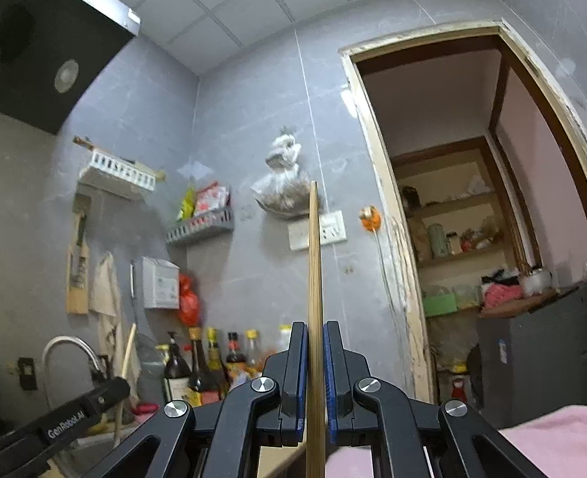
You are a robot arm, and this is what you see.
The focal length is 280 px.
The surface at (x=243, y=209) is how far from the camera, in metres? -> 0.956 m
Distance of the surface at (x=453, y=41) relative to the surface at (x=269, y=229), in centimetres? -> 106.6 cm
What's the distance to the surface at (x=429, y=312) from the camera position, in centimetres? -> 164.1 cm
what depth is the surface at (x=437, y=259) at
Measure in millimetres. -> 1782 mm
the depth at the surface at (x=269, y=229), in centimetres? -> 88.9 cm
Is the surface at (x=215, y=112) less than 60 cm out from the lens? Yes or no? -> no
